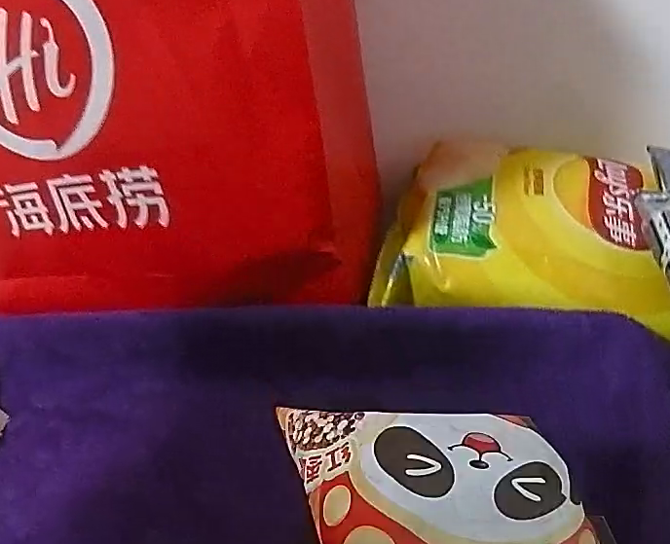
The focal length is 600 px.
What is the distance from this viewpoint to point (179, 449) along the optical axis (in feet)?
0.764

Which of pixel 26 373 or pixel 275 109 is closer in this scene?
pixel 275 109

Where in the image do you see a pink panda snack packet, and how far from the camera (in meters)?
[455, 543], 0.079 meters

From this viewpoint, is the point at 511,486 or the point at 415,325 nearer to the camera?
the point at 511,486

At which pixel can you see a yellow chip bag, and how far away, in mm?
(523,241), 244 mm

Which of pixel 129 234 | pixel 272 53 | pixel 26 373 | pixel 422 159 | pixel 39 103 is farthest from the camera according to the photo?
pixel 422 159

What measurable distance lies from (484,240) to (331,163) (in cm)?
7.5

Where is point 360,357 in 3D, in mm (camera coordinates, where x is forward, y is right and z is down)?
(235, 10, 34)

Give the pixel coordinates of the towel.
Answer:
(124, 485)

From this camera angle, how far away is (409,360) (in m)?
0.230

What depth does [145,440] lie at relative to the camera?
23.9 centimetres

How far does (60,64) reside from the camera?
0.642ft

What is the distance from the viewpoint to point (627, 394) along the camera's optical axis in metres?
0.185

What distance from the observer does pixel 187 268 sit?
24.7cm

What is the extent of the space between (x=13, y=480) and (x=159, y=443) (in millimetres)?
78

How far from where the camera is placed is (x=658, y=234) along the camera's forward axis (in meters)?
0.204

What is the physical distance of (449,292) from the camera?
0.240m

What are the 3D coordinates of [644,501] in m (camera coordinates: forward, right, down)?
(0.152, 0.091, 0.068)

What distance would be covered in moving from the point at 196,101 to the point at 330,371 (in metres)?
0.117

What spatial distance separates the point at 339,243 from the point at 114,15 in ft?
0.407
